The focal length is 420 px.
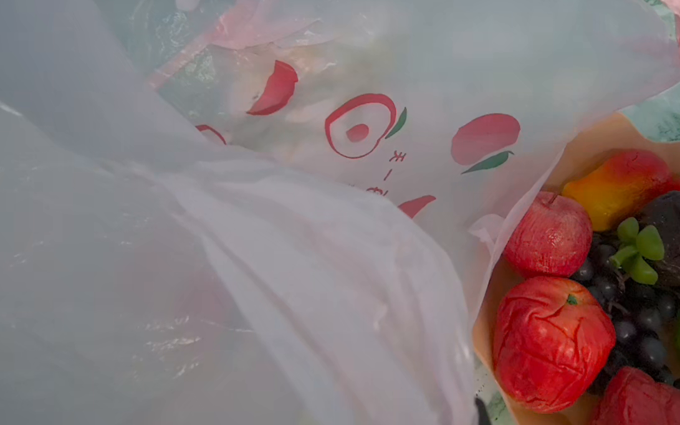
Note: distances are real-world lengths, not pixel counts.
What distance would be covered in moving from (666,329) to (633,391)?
0.07 m

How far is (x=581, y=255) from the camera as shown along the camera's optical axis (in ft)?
0.77

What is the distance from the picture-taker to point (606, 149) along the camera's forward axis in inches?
10.99

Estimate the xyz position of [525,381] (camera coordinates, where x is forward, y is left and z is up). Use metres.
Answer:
(0.219, -0.103, -0.088)

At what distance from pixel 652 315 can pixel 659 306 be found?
1.6 centimetres

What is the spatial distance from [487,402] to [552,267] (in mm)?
112

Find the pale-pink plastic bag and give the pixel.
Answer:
(107, 233)

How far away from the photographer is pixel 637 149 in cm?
25.9

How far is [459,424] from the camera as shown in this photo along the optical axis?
0.08 m

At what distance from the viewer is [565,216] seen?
0.23 m

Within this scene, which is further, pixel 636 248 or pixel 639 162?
pixel 639 162

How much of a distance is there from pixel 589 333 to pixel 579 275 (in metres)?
0.06

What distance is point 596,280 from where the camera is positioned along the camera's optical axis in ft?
0.83

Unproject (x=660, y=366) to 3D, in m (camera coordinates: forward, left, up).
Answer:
(0.218, -0.192, -0.090)

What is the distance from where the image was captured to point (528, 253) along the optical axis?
24.1cm

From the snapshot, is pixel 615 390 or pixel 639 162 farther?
pixel 639 162

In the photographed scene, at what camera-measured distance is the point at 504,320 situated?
23.0cm
